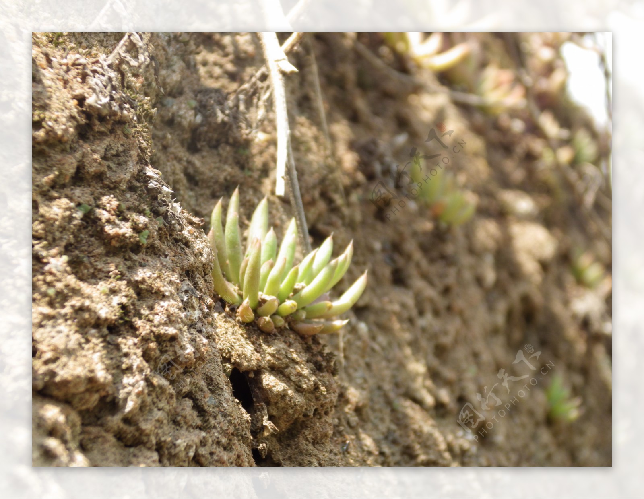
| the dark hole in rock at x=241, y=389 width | 6 millimeters. |
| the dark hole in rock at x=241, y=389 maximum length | 17 millimeters. |
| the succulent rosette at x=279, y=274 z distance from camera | 272 millimeters. |
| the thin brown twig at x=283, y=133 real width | 4 millimeters. |
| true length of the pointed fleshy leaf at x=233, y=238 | 33 millimeters. |
